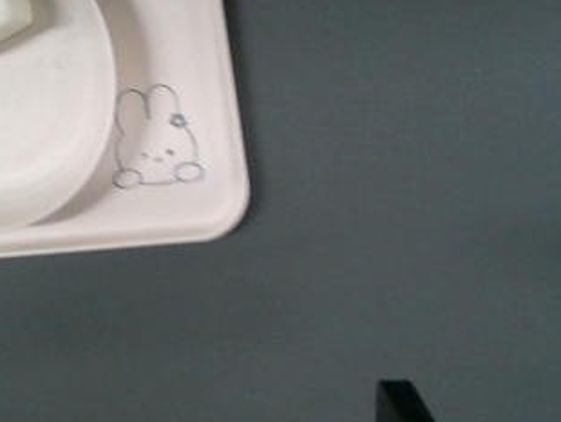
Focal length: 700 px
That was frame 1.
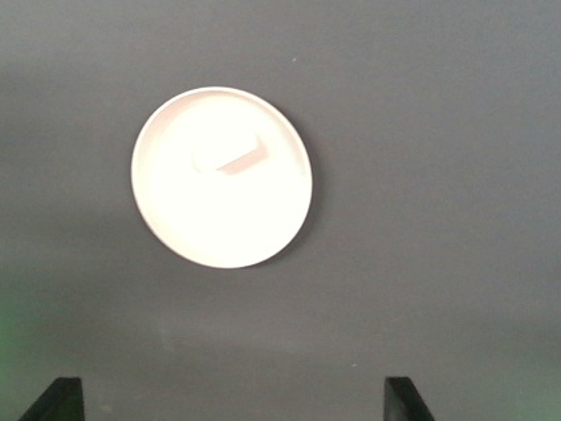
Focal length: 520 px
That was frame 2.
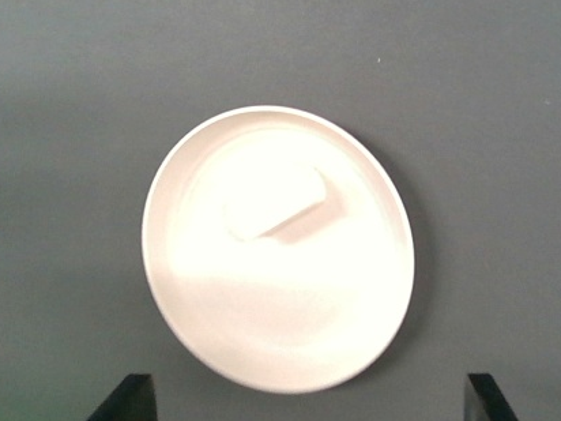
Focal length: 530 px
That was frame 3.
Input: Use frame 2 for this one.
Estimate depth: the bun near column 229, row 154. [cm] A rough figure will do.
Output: About 54 cm.
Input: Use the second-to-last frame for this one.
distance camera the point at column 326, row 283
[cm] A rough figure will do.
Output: About 59 cm.
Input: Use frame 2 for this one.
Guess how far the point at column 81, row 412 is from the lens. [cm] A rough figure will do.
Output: About 15 cm.
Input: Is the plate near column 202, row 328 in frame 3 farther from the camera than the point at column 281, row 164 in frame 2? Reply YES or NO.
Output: NO.
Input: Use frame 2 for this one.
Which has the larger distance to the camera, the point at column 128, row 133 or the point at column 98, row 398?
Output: The point at column 98, row 398.
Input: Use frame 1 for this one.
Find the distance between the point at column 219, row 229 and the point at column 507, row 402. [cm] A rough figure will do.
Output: About 21 cm.
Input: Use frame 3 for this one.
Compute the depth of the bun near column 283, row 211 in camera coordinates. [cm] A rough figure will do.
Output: About 34 cm.
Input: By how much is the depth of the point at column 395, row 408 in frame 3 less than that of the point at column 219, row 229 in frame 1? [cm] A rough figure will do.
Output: 6 cm.
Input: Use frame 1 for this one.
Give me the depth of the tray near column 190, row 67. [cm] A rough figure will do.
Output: About 41 cm.
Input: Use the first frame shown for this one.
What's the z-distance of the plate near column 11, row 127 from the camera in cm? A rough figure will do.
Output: About 43 cm.
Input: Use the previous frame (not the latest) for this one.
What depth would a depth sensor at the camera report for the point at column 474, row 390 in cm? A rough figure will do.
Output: About 60 cm.
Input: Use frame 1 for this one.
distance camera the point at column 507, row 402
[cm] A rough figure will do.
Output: About 45 cm.
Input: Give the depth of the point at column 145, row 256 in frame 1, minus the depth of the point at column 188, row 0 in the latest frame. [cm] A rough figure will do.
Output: 7 cm.
